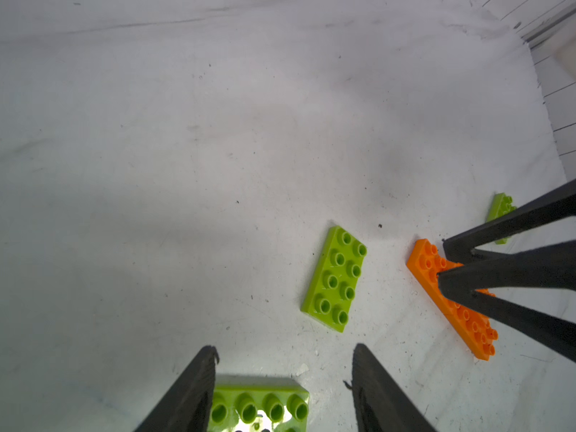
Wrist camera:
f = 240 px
Carrying the orange brick near (427, 263) to the lime-green studded plastic brick near (326, 305) means a horizontal move to the left in the frame.
Measured against the green brick near (501, 206), the lime-green studded plastic brick near (326, 305) falls to the left in the image.
In distance from the camera, the lime-green studded plastic brick near (326, 305) compared with the green brick near (501, 206) is closer.
For the green brick near (501, 206) versus the lime-green studded plastic brick near (326, 305) in the camera frame, the vertical direction is up.
